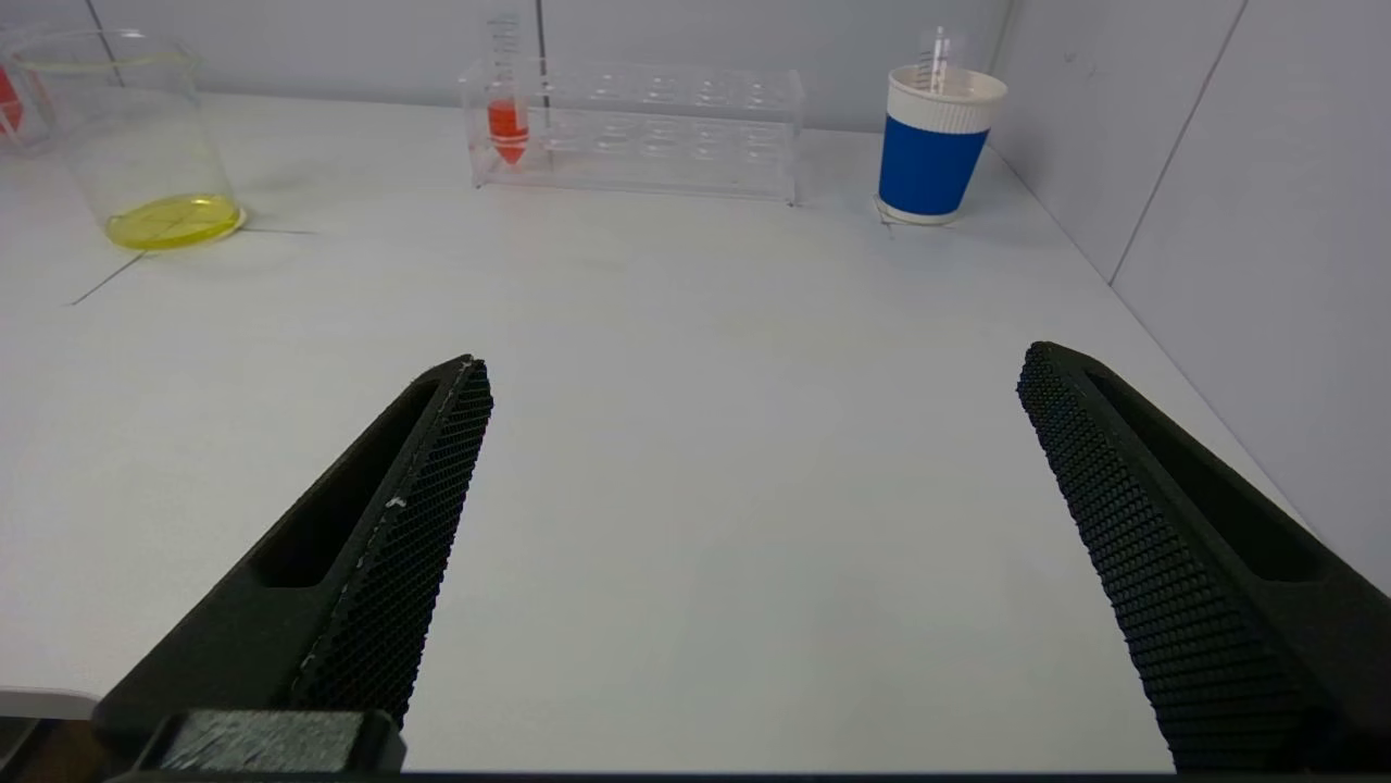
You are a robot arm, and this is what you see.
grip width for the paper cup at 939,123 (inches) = 2.5
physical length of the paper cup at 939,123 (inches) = 3.5
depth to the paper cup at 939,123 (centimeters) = 45.0
